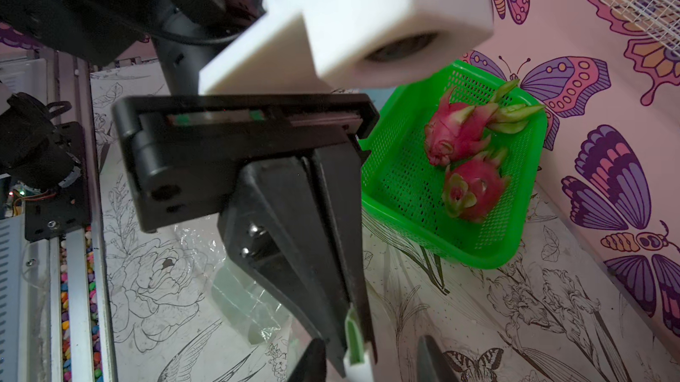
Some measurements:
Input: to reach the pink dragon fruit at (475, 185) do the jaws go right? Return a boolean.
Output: true
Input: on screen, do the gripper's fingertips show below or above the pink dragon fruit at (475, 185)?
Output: below
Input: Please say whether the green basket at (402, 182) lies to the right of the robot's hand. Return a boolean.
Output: true
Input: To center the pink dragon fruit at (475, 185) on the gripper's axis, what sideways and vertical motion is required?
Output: right 15.4 cm / down 9.5 cm
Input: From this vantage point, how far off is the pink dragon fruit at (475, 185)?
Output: 43.0 cm
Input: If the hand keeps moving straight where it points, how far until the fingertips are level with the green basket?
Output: 41.8 cm
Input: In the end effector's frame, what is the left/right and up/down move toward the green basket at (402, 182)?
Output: right 5.3 cm / down 13.1 cm
